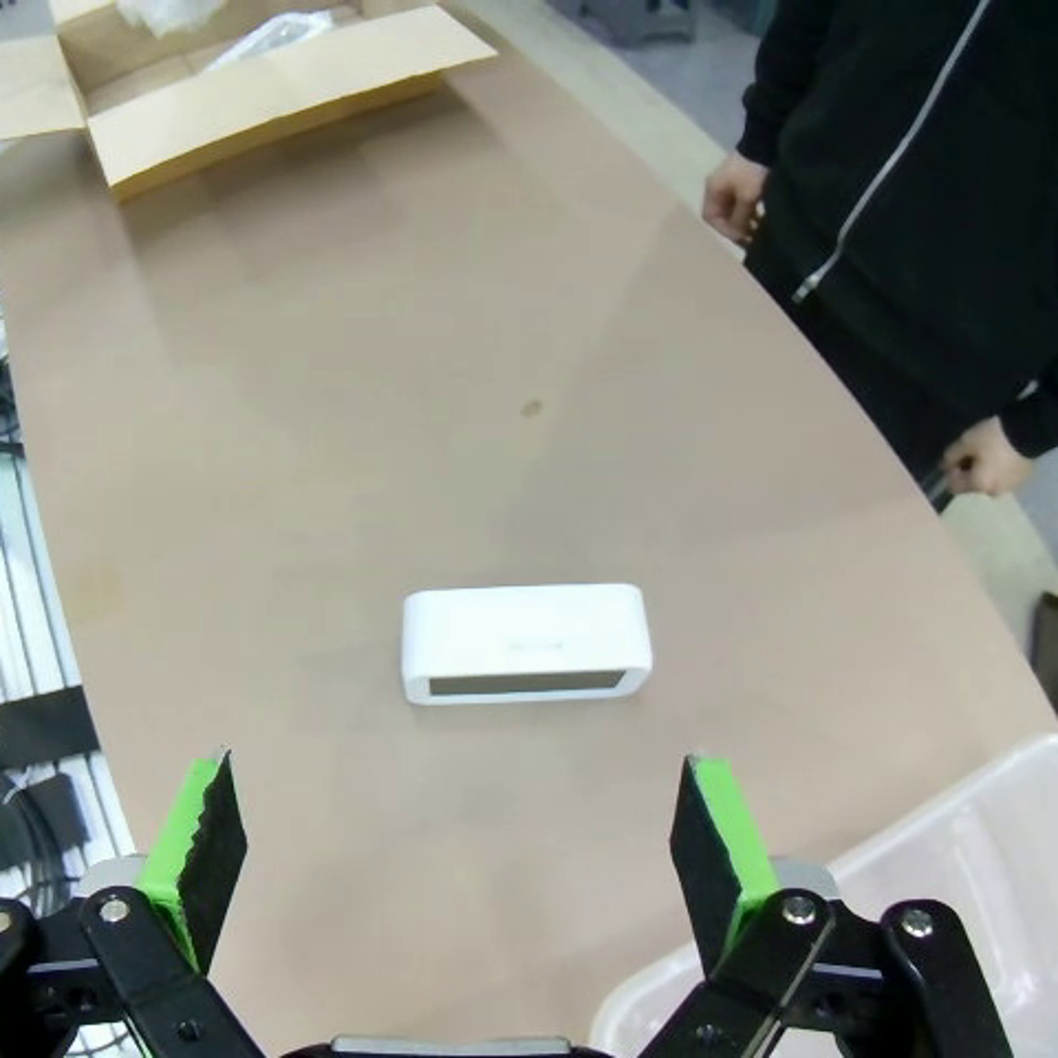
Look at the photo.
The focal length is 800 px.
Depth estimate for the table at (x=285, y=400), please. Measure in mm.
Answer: Around 574 mm.
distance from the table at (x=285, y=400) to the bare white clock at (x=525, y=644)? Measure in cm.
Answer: Around 27.3 cm.
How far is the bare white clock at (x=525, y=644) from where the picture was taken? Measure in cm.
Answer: Around 41.3 cm.
